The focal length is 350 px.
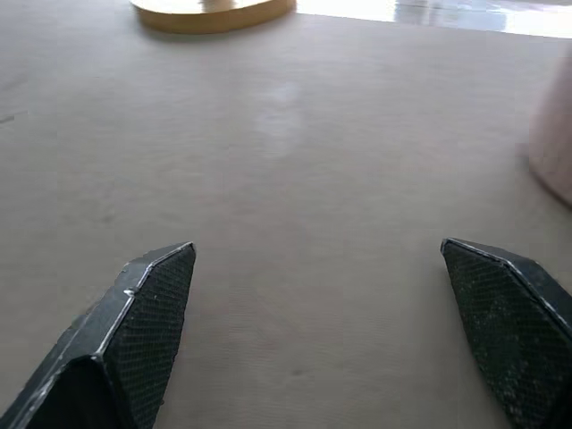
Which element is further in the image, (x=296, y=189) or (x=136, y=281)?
(x=296, y=189)

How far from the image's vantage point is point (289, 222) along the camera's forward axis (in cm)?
12.1

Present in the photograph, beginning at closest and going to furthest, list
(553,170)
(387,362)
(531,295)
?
(531,295) < (387,362) < (553,170)

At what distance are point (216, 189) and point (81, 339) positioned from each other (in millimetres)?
83

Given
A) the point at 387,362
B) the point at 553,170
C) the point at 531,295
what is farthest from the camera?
the point at 553,170

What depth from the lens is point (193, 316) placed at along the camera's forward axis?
0.317 ft

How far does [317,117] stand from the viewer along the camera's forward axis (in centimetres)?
16.5

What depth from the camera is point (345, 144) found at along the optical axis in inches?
5.94

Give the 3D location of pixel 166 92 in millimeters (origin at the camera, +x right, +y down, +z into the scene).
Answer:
(-62, -66, 189)

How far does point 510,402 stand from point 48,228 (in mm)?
145

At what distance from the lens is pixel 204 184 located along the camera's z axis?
0.138 metres

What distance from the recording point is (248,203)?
0.130 m

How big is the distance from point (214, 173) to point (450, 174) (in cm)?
9.2

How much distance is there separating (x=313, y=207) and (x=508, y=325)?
0.229 ft

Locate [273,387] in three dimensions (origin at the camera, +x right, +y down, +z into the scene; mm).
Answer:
(-2, 42, 84)

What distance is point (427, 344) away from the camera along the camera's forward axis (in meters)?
0.090

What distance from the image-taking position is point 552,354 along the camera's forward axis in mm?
60

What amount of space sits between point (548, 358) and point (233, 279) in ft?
0.247

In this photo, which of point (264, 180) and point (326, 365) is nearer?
point (326, 365)

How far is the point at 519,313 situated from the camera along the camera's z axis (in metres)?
0.067

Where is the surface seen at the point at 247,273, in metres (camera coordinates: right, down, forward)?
(-0.010, 0.018, 0.106)

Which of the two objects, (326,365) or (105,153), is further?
(105,153)

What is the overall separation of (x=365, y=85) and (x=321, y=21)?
9.0cm
